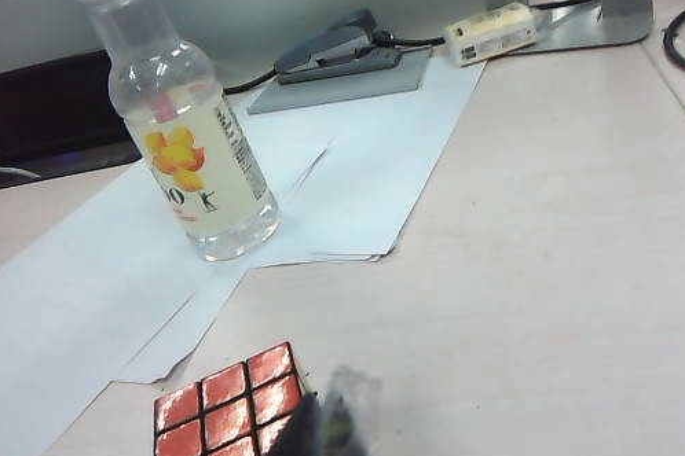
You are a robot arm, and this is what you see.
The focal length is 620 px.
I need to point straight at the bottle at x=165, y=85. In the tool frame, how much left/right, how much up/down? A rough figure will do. 121 millimetres left and 74 millimetres down.
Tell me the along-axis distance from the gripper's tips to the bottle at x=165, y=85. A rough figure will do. 268 millimetres.
